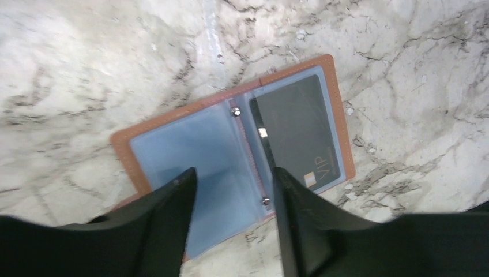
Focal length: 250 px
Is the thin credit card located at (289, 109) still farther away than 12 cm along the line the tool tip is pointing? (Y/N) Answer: N
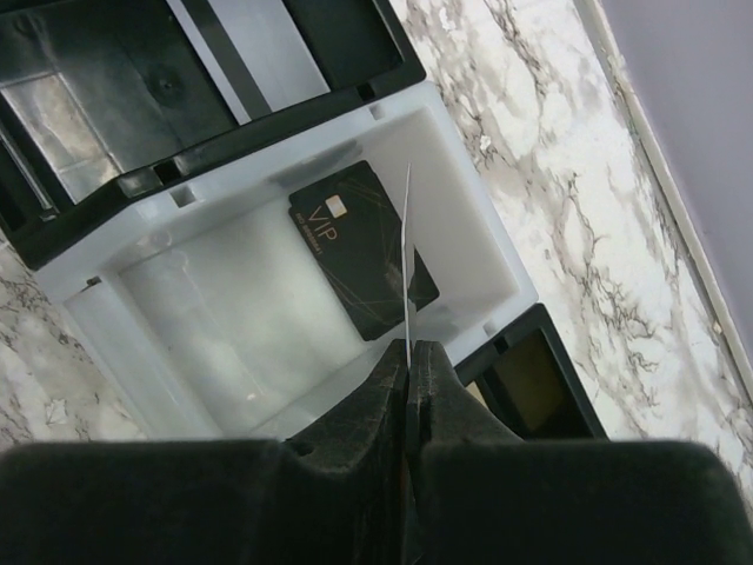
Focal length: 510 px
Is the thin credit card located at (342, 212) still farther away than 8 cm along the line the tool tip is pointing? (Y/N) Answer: Y
